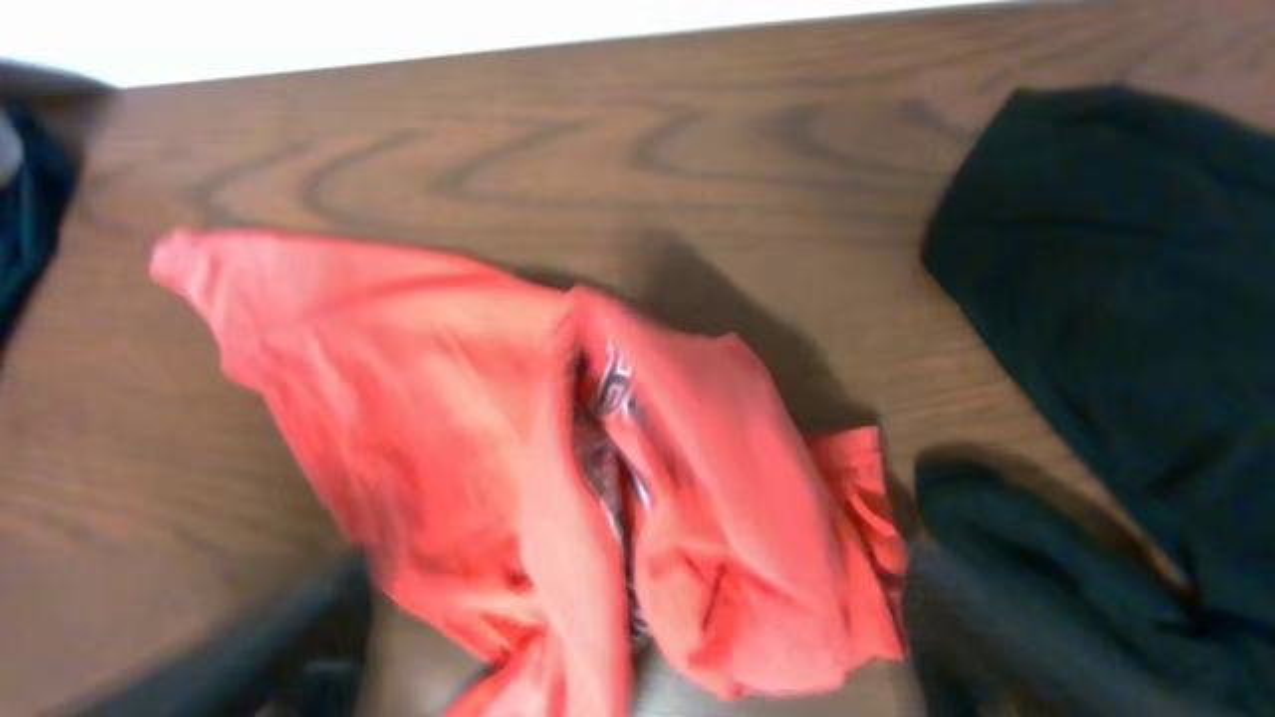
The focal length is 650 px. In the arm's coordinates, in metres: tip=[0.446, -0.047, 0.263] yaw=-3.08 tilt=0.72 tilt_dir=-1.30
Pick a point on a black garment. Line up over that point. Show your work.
Black garment: pixel (1100, 257)
Going straight down, the gripper lands at: (712, 556)
Error right in the picture: about 0.200 m
Error up in the picture: about 0.148 m
Picture right, in the arm's axes = (cos(yaw), sin(yaw)) = (cos(-3.08), sin(-3.08)) = (-0.998, -0.062)
Picture up, in the arm's axes = (-sin(yaw), cos(yaw)) = (0.062, -0.998)
Move = error right * picture right + error up * picture up = 0.200 * (-0.998, -0.062) + 0.148 * (0.062, -0.998) = (-0.190, -0.160) m
Goal = tip + move = (0.446, -0.047) + (-0.190, -0.160) = (0.256, -0.207) m
Distance to move = sqrt((-0.190)^2 + (-0.160)^2) = 0.248 m
Lined up before the move (within 0.02 m)? 0.248 >= 0.02, so no
